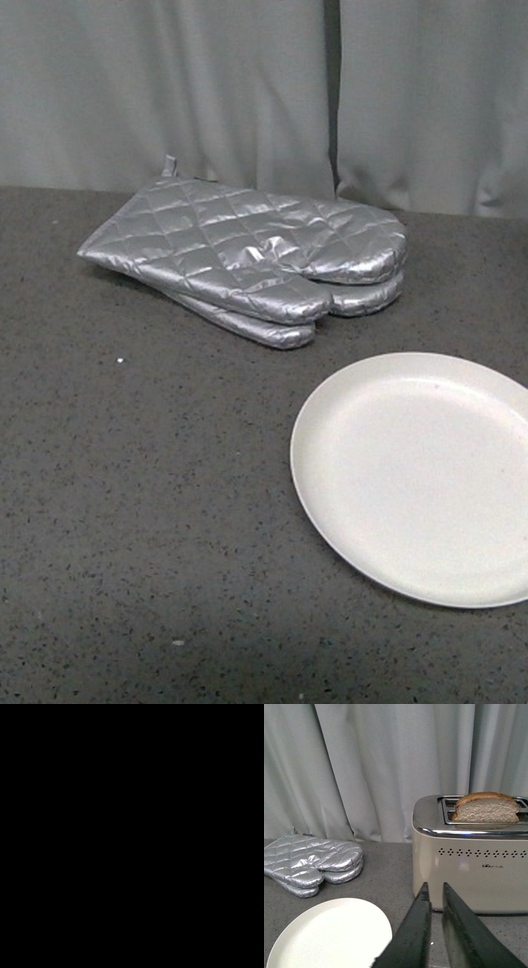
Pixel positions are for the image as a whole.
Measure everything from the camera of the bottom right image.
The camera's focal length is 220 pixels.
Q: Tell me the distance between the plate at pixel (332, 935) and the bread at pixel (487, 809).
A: The distance is about 33.4 cm.
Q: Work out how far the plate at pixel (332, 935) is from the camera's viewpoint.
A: Approximately 37.8 cm.
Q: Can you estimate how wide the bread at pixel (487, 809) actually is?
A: Close to 4.8 cm.
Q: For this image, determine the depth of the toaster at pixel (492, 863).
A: 33.9 cm.
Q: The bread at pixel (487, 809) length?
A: Looks like 9.5 cm.
